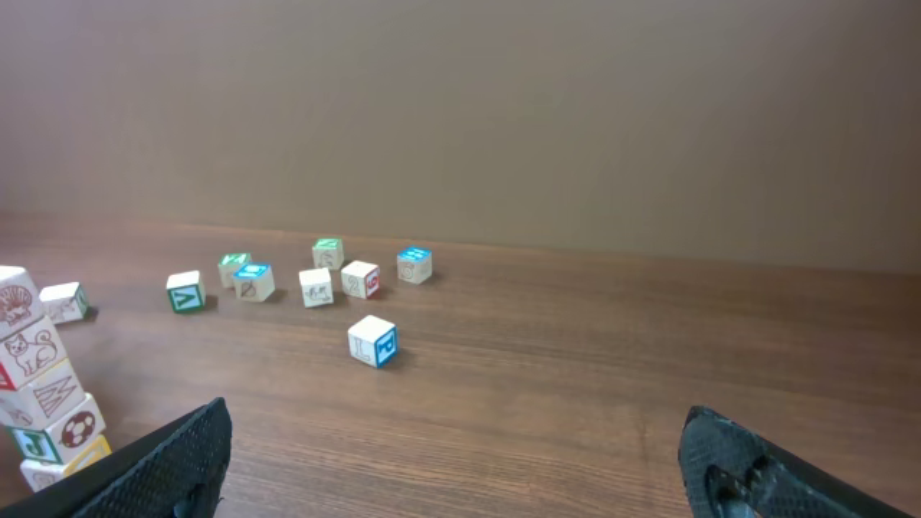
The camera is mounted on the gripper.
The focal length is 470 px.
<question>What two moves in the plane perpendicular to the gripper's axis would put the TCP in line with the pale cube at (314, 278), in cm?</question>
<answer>left by 15.2; down by 15.3</answer>
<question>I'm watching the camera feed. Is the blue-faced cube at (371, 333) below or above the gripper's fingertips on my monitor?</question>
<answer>above</answer>
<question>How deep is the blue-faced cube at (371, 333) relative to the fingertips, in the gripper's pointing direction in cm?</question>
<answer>26.4</answer>
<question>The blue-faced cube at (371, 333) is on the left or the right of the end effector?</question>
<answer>left</answer>
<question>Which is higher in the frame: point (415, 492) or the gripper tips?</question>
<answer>the gripper tips</answer>
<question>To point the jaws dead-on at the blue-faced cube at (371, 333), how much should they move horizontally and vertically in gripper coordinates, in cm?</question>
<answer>left by 7.4; down by 15.4</answer>
